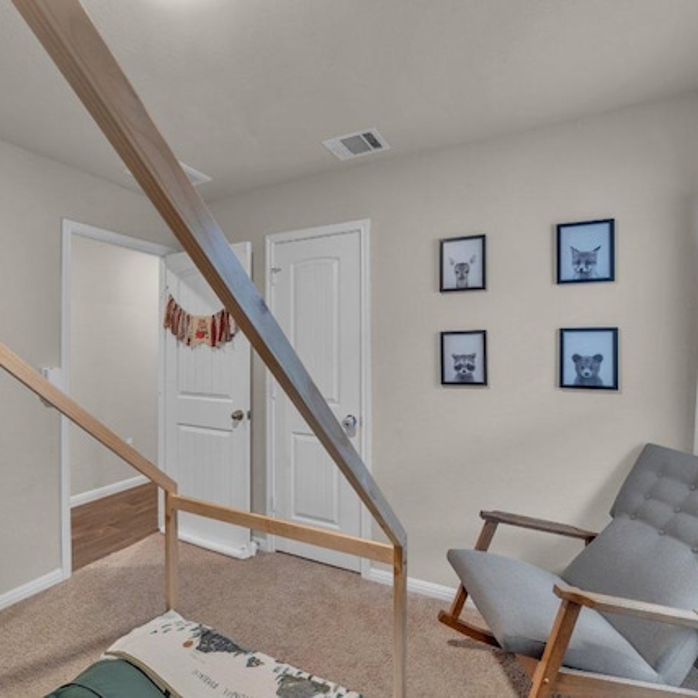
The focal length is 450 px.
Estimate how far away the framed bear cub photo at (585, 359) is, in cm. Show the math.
Edge pixels: (588, 327), (588, 389)
True span ≈ 30.1 cm
Span in pixels = 389 - 327 = 62 px
Depth = focal length · true span / span in pixels = 450 · 30.1 / 62 = 218.5 cm
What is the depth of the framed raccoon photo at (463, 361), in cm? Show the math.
Edge pixels: (463, 330), (463, 386)
True span ≈ 30.5 cm
Span in pixels = 386 - 330 = 56 px
Depth = focal length · true span / span in pixels = 450 · 30.5 / 56 = 245.1 cm
